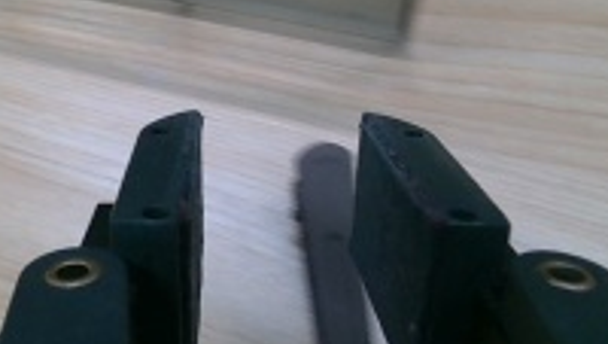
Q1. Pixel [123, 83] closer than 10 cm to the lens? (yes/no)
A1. no

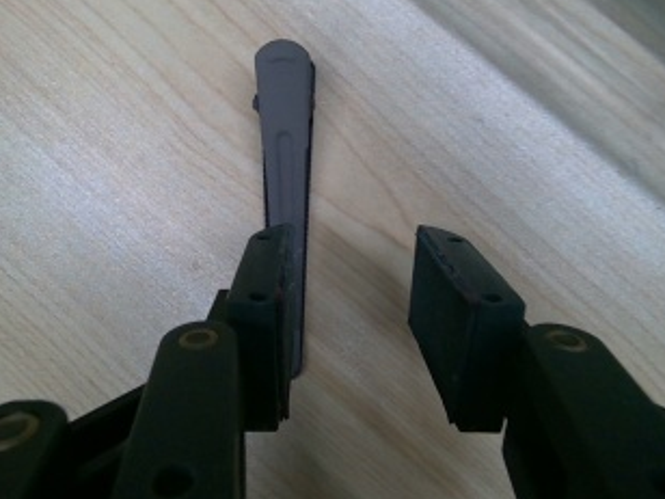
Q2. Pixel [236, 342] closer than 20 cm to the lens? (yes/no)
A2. yes

